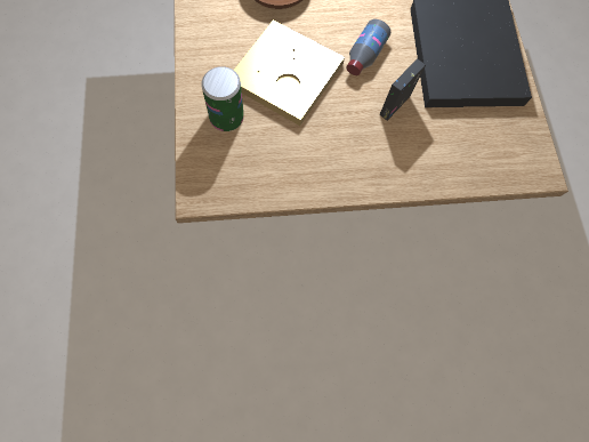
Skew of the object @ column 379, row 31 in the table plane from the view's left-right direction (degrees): 60 degrees
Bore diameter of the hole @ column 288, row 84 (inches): 1.9 in
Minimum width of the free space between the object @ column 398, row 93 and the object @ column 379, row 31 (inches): 2.9 in
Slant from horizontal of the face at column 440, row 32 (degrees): 0 degrees
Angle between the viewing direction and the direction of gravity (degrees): 17 degrees
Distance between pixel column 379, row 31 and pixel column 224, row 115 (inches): 13.7 in
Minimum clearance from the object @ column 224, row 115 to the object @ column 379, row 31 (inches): 8.4 in
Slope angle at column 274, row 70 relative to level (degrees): 1 degree
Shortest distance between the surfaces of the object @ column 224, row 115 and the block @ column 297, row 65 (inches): 1.0 in
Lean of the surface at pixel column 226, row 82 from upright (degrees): 90 degrees
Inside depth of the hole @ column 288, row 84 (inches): 0.3 in
